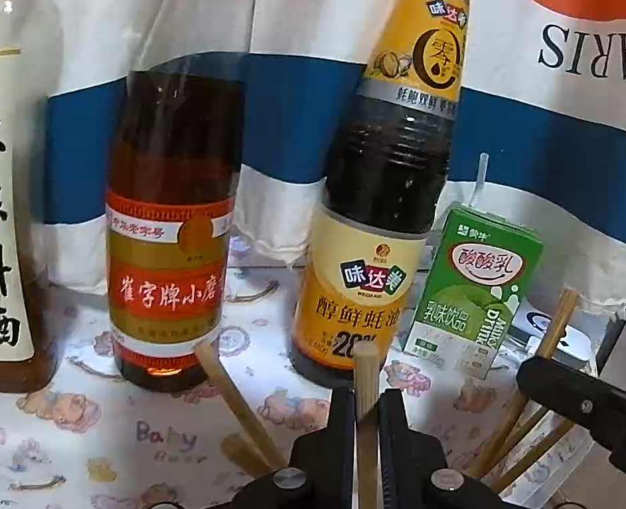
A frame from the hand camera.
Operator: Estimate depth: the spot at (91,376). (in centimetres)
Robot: 18.9
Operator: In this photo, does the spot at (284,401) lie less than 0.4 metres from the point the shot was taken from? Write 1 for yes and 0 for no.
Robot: 1
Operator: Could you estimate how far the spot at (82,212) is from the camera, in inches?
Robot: 7.0
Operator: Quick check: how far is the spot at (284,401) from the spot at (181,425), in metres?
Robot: 0.058
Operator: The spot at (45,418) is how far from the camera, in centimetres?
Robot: 15.6
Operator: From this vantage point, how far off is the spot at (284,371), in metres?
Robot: 0.232
